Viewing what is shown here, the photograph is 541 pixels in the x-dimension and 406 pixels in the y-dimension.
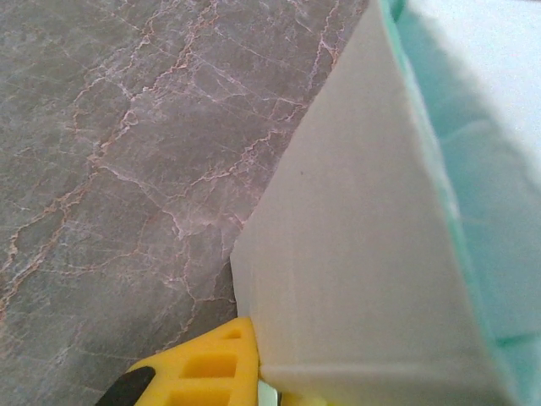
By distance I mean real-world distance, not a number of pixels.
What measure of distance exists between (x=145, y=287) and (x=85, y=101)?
76 mm

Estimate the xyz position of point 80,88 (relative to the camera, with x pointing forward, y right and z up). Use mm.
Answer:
(130, -73, 45)

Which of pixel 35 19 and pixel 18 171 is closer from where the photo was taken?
pixel 18 171

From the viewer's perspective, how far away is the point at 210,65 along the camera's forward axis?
15.7 cm

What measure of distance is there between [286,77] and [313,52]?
29 mm

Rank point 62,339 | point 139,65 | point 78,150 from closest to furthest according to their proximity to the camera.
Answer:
point 62,339
point 78,150
point 139,65

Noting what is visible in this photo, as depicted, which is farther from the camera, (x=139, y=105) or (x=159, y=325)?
(x=139, y=105)

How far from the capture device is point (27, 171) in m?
0.112

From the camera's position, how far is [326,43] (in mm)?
192

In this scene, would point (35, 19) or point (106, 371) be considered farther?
point (35, 19)

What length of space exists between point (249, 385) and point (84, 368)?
60 mm

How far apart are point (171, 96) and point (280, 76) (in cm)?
5.8

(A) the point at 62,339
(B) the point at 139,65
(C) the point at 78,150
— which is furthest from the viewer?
(B) the point at 139,65

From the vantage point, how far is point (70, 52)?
135 mm

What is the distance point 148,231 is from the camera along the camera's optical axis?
0.385 ft

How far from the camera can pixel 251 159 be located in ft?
0.471

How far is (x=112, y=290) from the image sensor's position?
106 mm

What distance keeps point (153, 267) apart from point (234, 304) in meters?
0.031

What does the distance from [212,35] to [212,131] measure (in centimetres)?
5.7

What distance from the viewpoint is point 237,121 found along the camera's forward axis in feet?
0.489

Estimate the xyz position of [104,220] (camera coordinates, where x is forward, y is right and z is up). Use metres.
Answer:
(0.114, -0.056, -0.006)

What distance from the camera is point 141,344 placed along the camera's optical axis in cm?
10.3

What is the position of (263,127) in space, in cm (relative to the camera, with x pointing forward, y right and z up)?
(15.2, -0.1, 3.5)
